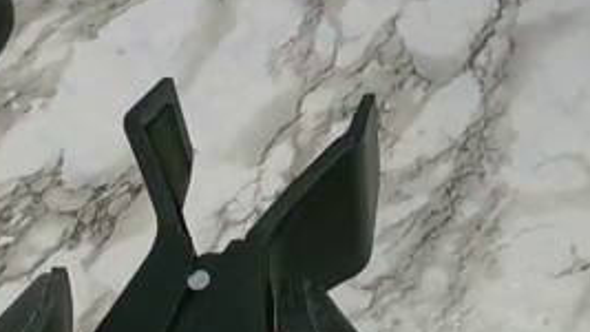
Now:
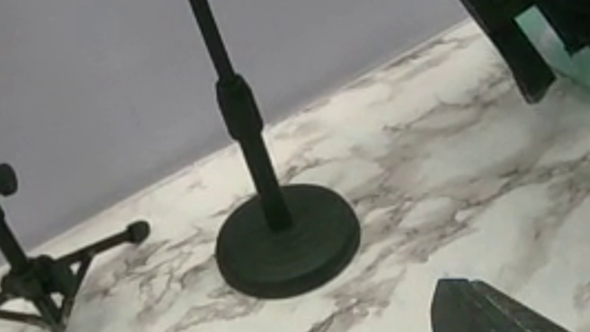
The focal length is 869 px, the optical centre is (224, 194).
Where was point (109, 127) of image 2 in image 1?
out of view
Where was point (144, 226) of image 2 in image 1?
out of view
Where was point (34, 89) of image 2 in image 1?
out of view
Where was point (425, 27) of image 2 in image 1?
out of view
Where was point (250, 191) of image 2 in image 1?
out of view
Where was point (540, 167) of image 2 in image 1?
out of view
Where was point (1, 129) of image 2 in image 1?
out of view
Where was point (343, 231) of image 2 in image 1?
out of view
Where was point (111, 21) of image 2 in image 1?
out of view
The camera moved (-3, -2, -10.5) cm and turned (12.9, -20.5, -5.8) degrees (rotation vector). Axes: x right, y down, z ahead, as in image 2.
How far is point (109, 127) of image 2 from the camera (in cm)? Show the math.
Same point in image 1: out of view, so can't triangulate
Depth ~ 73.8 cm
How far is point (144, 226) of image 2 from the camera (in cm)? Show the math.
Same point in image 1: out of view, so can't triangulate
Depth ~ 71.3 cm
